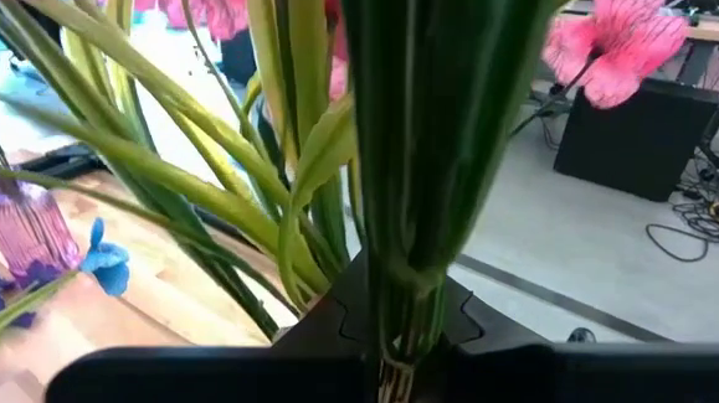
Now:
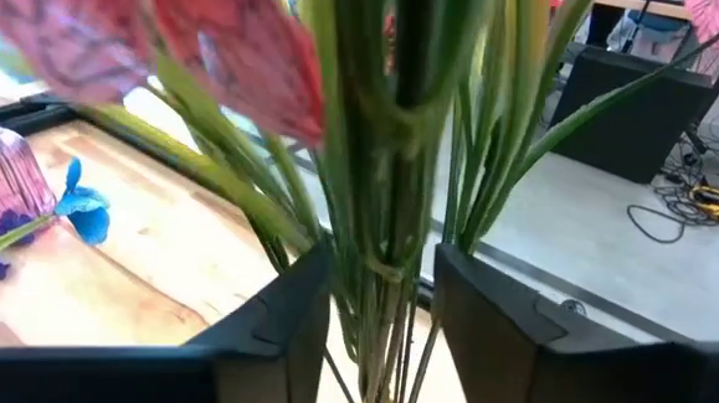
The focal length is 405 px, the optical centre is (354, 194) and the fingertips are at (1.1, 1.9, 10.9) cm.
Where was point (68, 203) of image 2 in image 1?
[93, 260]
